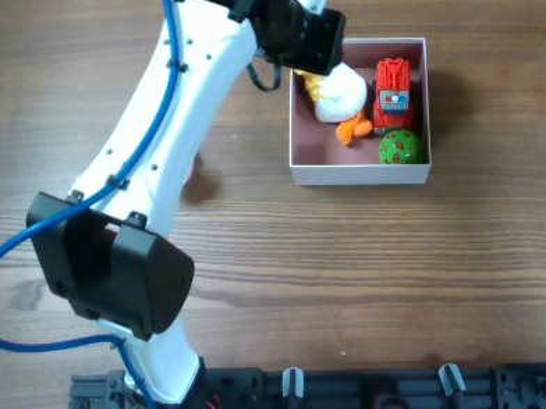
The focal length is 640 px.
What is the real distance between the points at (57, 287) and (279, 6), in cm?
28.1
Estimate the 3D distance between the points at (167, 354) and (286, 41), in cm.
32.0
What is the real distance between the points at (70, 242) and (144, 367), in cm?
17.7
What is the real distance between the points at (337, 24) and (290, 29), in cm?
6.4
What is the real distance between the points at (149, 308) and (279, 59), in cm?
31.3
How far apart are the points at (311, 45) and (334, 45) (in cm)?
2.5
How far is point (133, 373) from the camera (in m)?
0.616
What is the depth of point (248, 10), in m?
0.482
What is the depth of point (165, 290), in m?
0.466
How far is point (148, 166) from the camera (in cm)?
44.3
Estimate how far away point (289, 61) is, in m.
0.670
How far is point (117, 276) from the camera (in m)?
0.436
